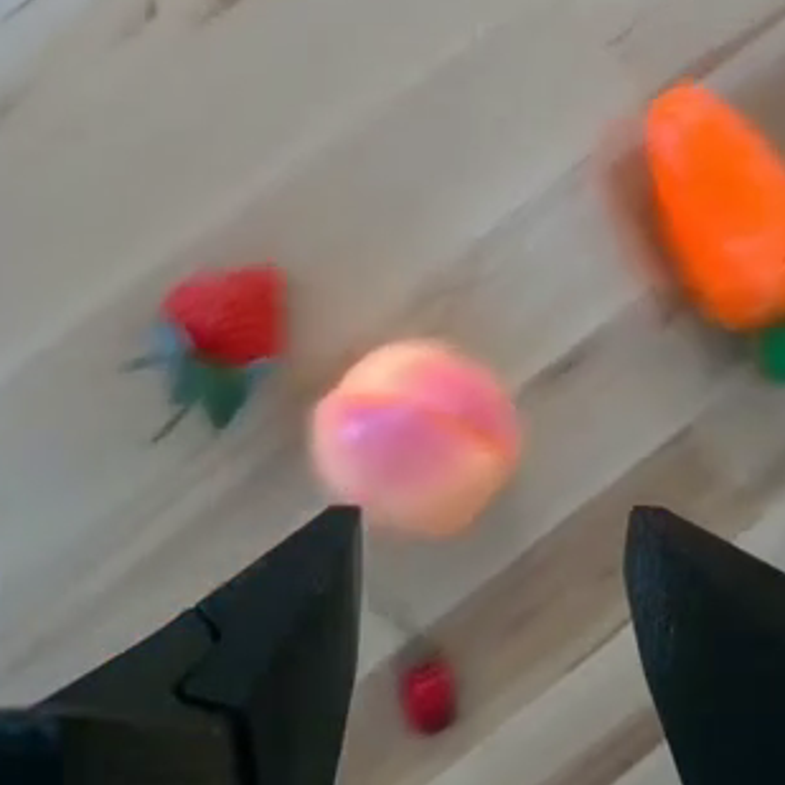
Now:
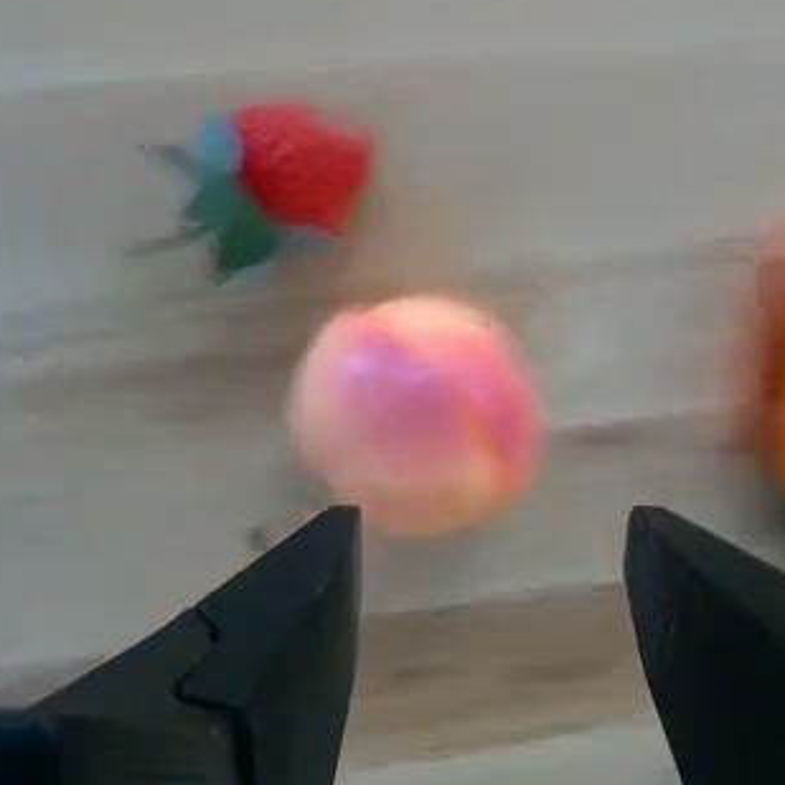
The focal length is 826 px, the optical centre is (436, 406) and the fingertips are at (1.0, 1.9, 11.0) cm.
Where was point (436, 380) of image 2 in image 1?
[412, 409]
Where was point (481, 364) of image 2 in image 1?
[440, 379]
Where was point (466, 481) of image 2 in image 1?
[473, 472]
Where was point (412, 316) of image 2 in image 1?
[372, 371]
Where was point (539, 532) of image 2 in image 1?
[555, 465]
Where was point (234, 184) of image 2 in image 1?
[195, 359]
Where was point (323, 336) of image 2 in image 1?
[317, 421]
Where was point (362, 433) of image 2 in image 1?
[379, 477]
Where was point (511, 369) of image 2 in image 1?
[464, 367]
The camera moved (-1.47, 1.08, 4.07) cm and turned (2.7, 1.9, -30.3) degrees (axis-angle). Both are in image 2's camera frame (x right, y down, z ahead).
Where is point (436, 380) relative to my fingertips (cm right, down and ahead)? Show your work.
In image 1: (412, 409)
Lens distortion: small
With the camera's turn undone = (412, 409) rotated by (-2.7, -1.9, 30.3) degrees = (377, 427)
Shift in x = 377 − 436 = -59 px
Pixels from centre = 377 − 436 = -59 px
Depth = (focal length × move right − pixels from centre × move ahead) / shift = (826 × (-1.47) − (-59) × 4.07) / (-59) = (-1214.22 − (-240.13)) / (-59) = -974.09 / (-59) = 16.5 cm
Right of the camera = (x − centre x) × depth / focal length = (436 − 436) × 16.5 / 826 = 0.0 cm
Down from the camera = (y − centre y) × depth / focal length = (380 − 406) × 16.5 / 826 = -0.5 cm
From the fingertips = (right, down, depth) − fingertips = (0.0, -0.5, 16.5) − (1.0, 1.9, 11.0) = (-1.0, -2.4, 5.5) cm
Between the fingers? no
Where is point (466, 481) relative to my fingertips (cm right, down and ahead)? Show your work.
In image 1: (473, 472)
Lens distortion: small
With the camera's turn undone = (473, 472) rotated by (-2.7, -1.9, 30.3) degrees = (398, 512)
Shift in x = 398 − 466 = -68 px
Pixels from centre = 398 − 436 = -38 px
Depth = (focal length × move right − pixels from centre × move ahead) / shift = (826 × (-1.47) − (-38) × 4.07) / (-68) = (-1214.22 − (-154.66)) / (-68) = -1059.56 / (-68) = 15.6 cm
Right of the camera = (x − centre x) × depth / focal length = (466 − 436) × 15.6 / 826 = 0.6 cm
Down from the camera = (y − centre y) × depth / focal length = (481 − 406) × 15.6 / 826 = 1.4 cm
From the fingertips = (right, down, depth) − fingertips = (0.6, 1.4, 15.6) − (1.0, 1.9, 11.0) = (-0.4, -0.5, 4.6) cm
Between the fingers? no
